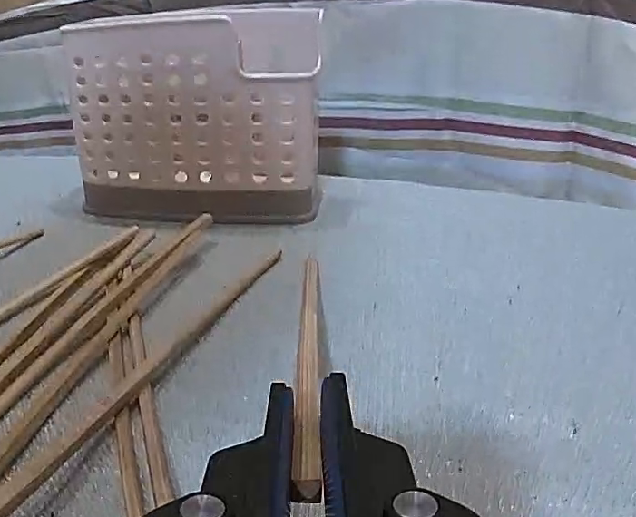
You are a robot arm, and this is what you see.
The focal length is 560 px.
Prompt: How much farther off is point (280,306) than point (474,440), in centimetres? Answer in JSON.
Response: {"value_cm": 8.7}

Prompt: I need to know which is nearer the camera, point (146,137) or point (600,200). Answer in JSON.
Response: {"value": "point (146,137)"}

Prompt: Is point (290,96) nearer the camera than point (505,24) is? Answer in JSON.
Response: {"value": true}

Prompt: Depth estimate for point (581,50), please. (in centimetres) Answer in JSON.
Response: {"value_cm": 46.4}

Prompt: How far is point (290,96) located from point (505,24), in centimetres? Answer in JSON.
Response: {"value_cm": 25.3}

